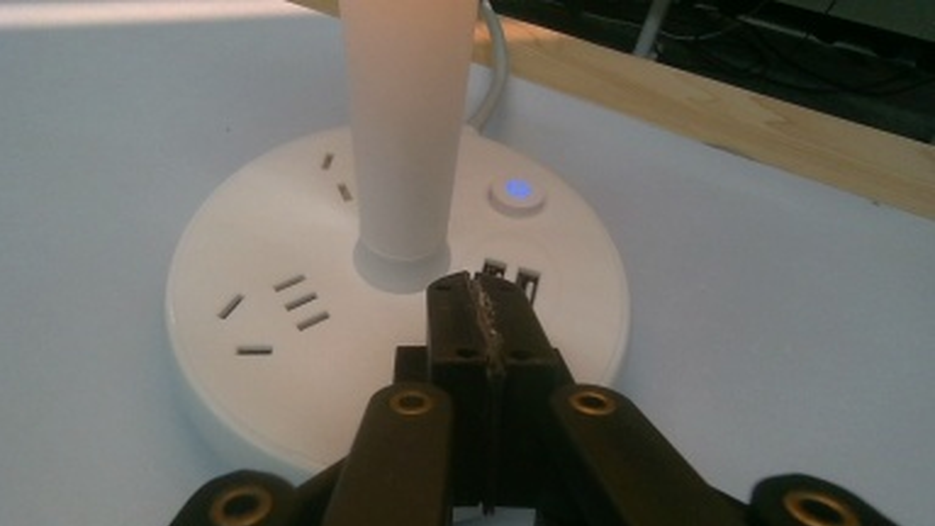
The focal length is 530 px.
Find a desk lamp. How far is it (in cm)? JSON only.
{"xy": [390, 200], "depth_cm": 9.1}
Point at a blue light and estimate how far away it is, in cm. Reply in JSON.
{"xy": [517, 188], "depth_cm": 14.9}
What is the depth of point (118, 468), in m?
0.127
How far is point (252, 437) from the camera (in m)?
0.104
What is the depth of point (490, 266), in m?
0.133
